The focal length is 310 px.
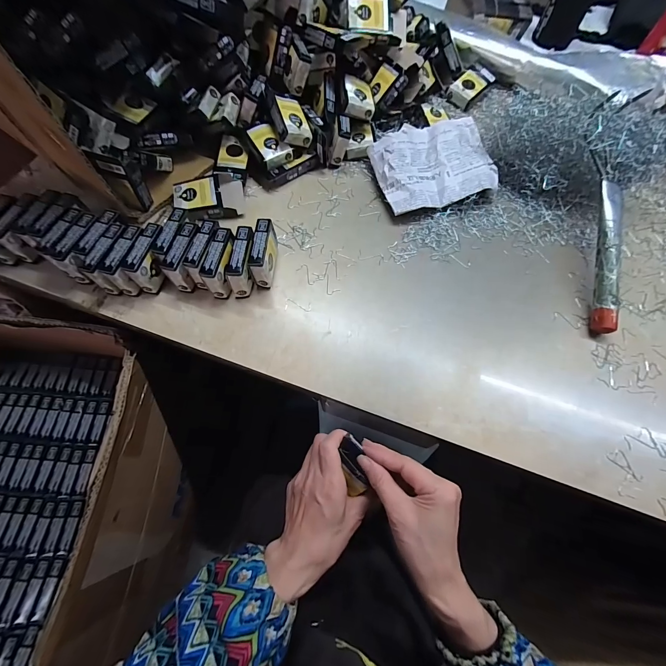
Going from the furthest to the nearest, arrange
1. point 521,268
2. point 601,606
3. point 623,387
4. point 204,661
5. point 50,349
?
1. point 601,606
2. point 50,349
3. point 521,268
4. point 623,387
5. point 204,661

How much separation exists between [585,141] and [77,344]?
84.5 cm

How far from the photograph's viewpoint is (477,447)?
350 millimetres

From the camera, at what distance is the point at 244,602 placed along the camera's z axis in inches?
10.48

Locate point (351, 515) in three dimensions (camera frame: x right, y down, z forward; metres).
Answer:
(0.019, 0.182, 0.312)

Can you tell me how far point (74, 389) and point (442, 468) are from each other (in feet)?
3.02

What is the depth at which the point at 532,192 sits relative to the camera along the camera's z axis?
0.49m

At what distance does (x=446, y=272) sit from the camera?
0.45 meters

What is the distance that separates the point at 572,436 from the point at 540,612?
0.64 metres

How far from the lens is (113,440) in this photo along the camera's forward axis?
15.22 inches

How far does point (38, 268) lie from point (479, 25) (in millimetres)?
879

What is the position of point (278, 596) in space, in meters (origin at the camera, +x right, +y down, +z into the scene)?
(-0.048, 0.231, 0.273)

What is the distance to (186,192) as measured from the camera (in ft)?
1.50

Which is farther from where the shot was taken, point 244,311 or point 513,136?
point 513,136

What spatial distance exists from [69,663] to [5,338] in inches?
18.35

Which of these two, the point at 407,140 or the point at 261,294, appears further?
the point at 407,140

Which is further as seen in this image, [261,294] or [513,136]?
[513,136]

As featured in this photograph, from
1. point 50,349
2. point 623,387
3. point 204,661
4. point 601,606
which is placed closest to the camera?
point 204,661

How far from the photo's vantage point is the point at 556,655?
64.8 cm

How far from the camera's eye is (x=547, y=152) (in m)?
0.46

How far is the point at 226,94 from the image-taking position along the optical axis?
1.544ft

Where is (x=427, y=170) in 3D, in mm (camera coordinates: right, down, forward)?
(150, -257, 493)

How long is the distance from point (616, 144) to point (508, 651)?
588 mm
